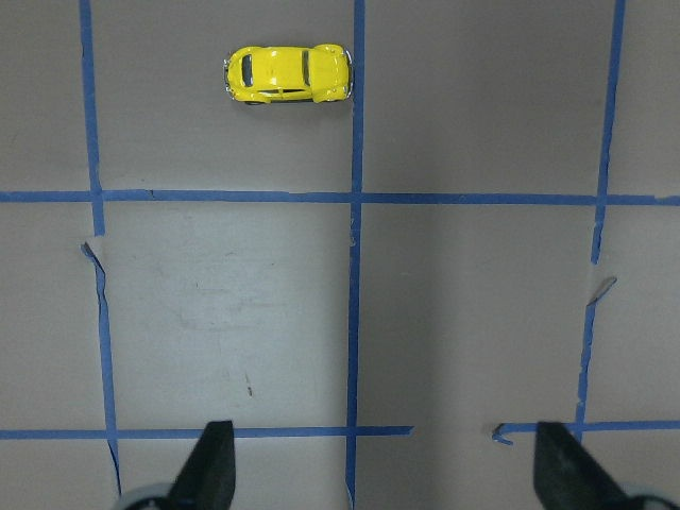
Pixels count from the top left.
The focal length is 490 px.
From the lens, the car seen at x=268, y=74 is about 41.7 cm away.
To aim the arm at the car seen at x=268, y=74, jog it 7.8 cm to the left and 18.1 cm up.
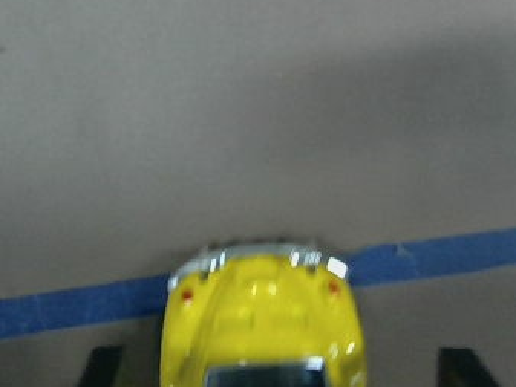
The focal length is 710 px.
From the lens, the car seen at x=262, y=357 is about 14.7 cm away.
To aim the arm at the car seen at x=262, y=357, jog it 0.4 cm to the left and 1.1 cm up.
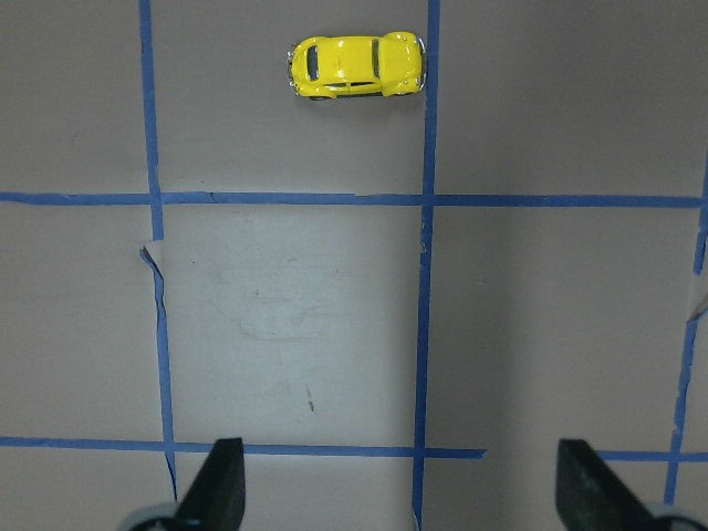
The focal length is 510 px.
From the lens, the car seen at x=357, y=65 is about 40.3 cm away.
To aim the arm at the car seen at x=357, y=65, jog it 1.4 cm to the left and 18.7 cm up.
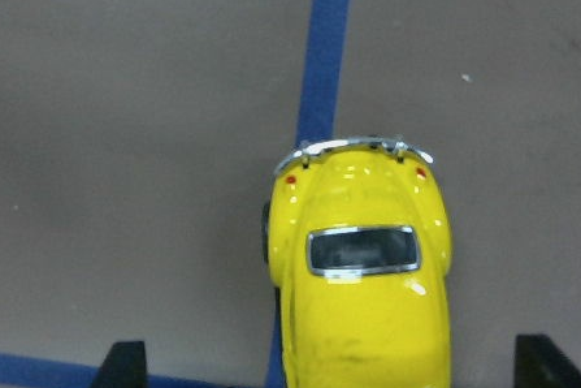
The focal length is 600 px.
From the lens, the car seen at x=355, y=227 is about 14.3 cm away.
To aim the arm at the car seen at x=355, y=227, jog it 0.6 cm to the right and 3.7 cm up.
